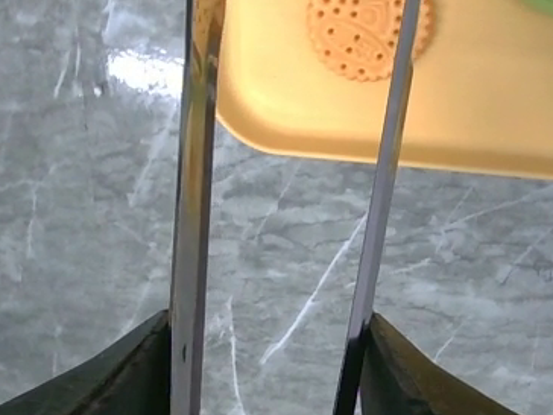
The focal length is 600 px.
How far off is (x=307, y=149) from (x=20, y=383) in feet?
0.887

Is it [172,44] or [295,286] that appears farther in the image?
[295,286]

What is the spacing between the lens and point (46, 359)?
15.02 inches

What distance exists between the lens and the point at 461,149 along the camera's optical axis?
0.848ft

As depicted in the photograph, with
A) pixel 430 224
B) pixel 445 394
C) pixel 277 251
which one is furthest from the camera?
pixel 277 251

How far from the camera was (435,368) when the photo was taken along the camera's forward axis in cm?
10.2

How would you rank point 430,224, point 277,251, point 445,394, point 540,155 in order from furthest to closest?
point 277,251 > point 430,224 > point 540,155 > point 445,394

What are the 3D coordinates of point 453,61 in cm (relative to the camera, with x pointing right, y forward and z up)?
(7.2, 24.4, 5.9)

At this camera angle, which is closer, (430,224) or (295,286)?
(430,224)

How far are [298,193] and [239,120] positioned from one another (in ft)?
0.153

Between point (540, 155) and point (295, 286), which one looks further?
point (295, 286)

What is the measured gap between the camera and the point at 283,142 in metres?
0.270

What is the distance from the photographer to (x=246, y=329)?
336 mm

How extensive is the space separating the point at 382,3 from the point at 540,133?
0.284 ft

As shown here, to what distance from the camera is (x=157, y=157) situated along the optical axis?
29.6cm

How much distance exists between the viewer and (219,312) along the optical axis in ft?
1.095

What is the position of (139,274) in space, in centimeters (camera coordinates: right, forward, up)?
(-7.6, 33.3, -3.8)

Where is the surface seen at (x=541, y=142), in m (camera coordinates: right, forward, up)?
(0.112, 0.252, 0.028)

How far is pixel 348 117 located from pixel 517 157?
7.4cm

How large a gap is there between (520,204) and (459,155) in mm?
39

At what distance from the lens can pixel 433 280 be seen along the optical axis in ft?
0.972

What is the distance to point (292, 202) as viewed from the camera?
29.2 cm

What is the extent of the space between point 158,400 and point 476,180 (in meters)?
0.193
